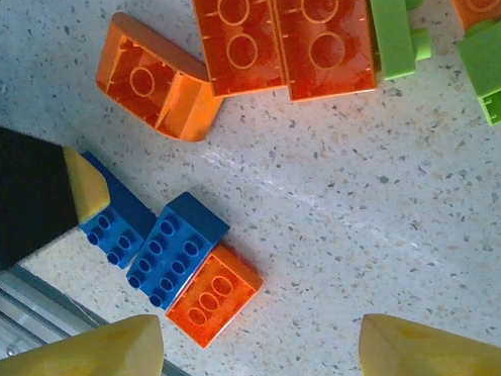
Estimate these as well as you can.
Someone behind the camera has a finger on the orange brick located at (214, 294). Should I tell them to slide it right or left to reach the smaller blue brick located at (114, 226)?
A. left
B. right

A

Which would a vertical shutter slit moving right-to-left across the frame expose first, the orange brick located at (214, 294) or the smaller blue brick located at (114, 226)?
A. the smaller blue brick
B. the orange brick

B

